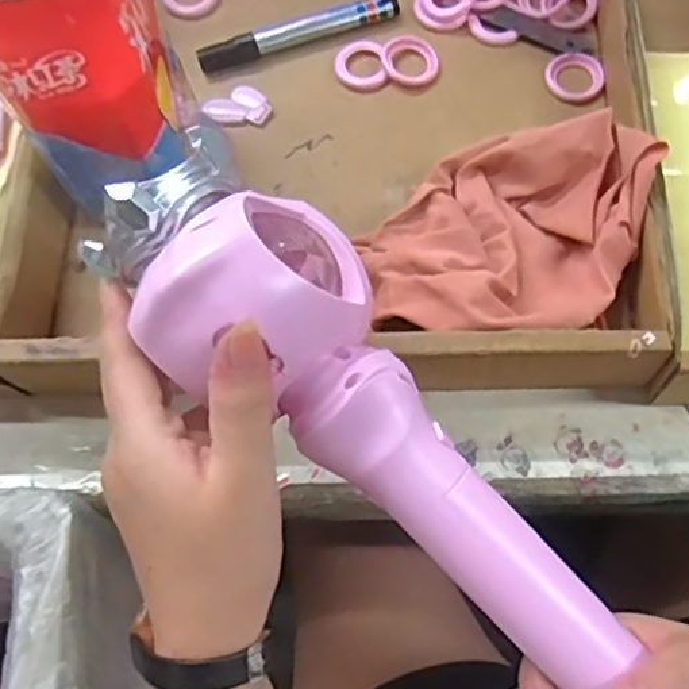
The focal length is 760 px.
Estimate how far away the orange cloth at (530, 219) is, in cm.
42.7
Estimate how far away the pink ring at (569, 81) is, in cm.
50.0
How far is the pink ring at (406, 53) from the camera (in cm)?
50.0
